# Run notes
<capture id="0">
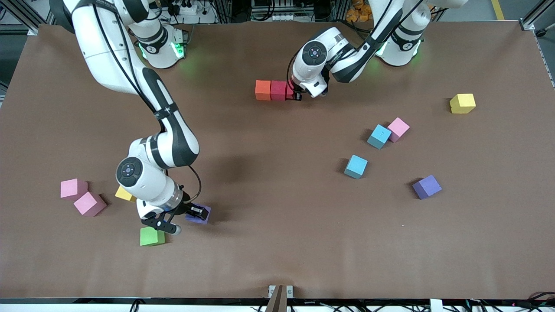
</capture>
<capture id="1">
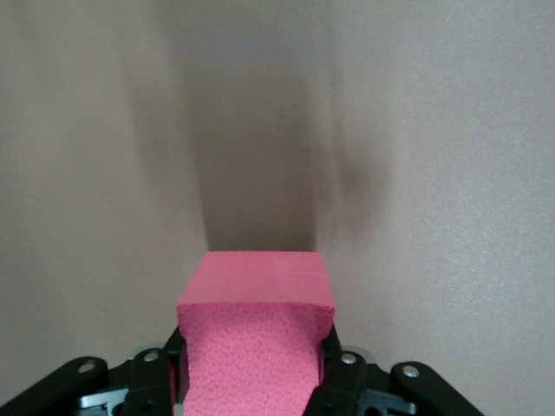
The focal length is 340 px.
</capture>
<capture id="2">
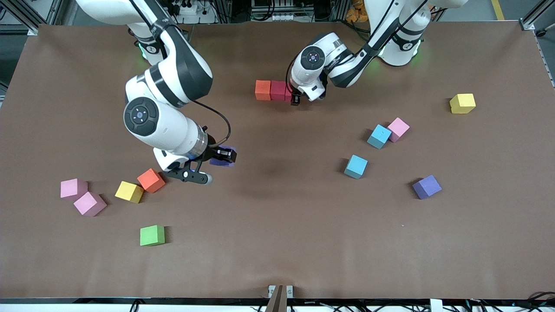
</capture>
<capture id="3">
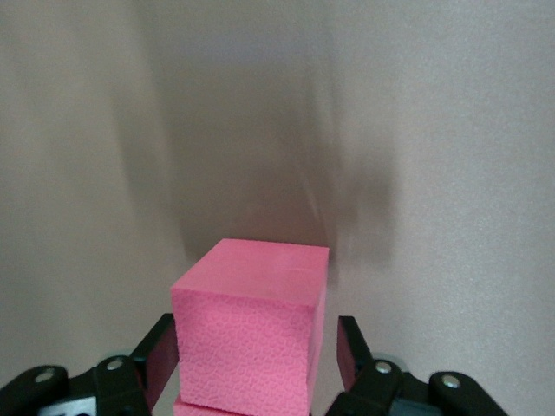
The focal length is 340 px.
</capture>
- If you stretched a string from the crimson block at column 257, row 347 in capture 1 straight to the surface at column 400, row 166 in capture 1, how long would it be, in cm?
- Roughly 11.1 centimetres.
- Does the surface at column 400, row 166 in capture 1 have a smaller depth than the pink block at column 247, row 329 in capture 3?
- No.
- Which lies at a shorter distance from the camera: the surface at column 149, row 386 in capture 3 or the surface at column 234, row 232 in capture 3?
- The surface at column 149, row 386 in capture 3.
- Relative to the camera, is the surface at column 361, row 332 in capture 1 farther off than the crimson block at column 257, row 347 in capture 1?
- Yes.
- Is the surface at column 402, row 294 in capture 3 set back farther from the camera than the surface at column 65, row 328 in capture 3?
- No.
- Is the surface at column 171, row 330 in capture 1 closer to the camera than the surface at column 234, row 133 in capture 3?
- No.
